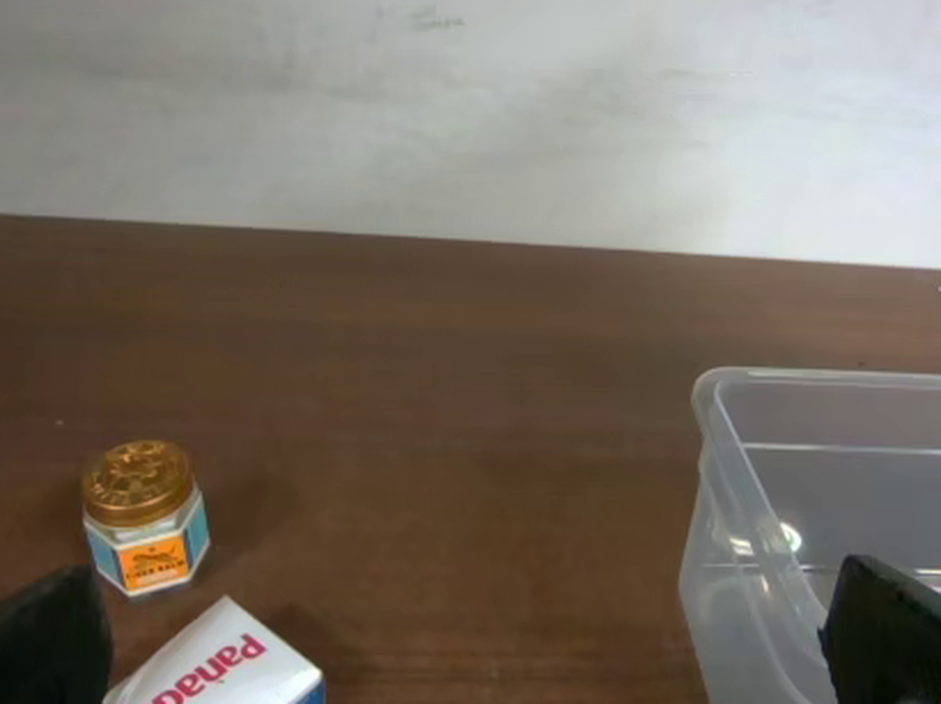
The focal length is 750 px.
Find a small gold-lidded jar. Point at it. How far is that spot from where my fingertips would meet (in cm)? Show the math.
Where the fingertips would meet: at (467, 600), depth ≈ 9.5 cm
Small gold-lidded jar: at (138, 487), depth ≈ 27.5 cm
Forward = object depth - fingertip depth = 27.5 - 9.5 = 18.0 cm
Right of the fingertips ≈ -12.4 cm
Down from the fingertips ≈ 2.2 cm
Straight-line distance = √(forward² + right² + down²) = √(18.0² + (-12.4)² + 2.2²) = 22.0 cm
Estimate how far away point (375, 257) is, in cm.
58.7
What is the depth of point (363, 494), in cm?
35.3
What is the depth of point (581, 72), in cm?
56.7
